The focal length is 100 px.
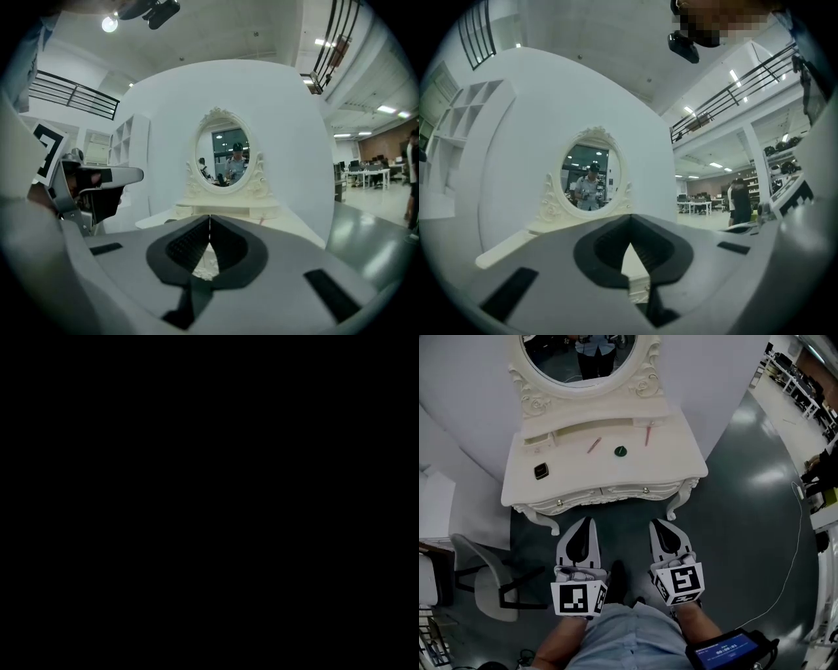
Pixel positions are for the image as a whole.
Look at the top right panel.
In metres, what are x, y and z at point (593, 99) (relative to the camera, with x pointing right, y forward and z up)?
(-0.342, 0.815, 0.649)

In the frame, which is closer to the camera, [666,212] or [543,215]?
[543,215]

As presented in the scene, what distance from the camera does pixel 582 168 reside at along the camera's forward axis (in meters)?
0.668

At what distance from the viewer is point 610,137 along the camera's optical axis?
0.762 m

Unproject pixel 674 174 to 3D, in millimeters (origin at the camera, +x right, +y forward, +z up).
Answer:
(512, 1039, -94)

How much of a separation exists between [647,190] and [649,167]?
21.1 centimetres

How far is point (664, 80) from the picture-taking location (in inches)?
123.94

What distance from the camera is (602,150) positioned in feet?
2.505

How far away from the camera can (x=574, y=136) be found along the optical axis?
65.0cm

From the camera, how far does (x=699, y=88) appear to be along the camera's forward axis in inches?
110.32

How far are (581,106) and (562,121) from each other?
22.0 centimetres

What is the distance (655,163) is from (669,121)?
15.803 ft

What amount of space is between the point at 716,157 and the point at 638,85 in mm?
4411

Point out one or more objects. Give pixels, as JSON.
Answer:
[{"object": "person", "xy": [739, 202]}]

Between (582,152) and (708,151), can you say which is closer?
(582,152)

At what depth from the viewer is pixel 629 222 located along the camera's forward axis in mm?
98

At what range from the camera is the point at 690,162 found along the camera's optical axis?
3679 mm

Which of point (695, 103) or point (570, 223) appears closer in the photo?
point (570, 223)
